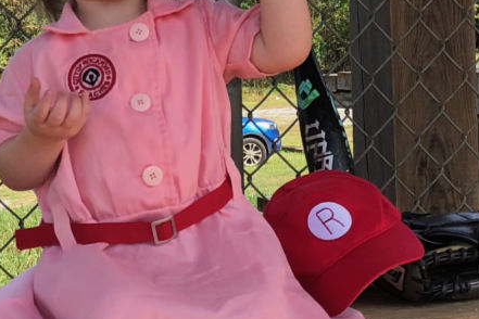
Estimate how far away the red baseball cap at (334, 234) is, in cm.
196.4
